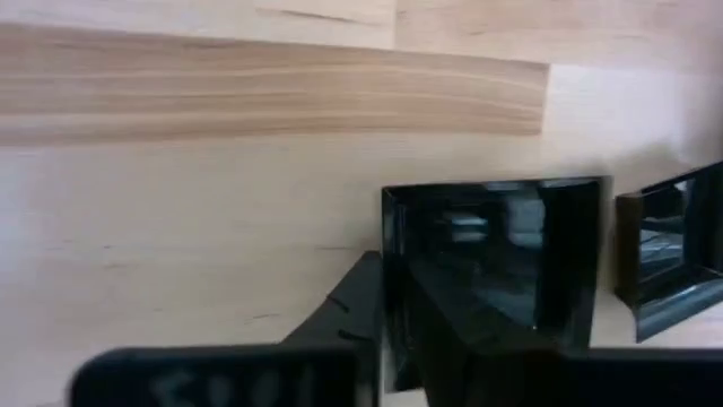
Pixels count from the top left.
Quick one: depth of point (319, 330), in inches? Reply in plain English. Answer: In this image, the depth of point (319, 330) is roughly 2.5 in.
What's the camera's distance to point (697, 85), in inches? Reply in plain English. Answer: The camera sees point (697, 85) at a depth of 5.3 in.
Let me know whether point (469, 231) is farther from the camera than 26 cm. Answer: no
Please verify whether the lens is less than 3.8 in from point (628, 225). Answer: no
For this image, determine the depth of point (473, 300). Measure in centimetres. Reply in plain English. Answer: Point (473, 300) lies at roughly 7.6 cm from the camera.
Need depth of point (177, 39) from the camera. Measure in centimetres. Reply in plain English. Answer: Relative to the camera, point (177, 39) sits at a depth of 8.1 cm.
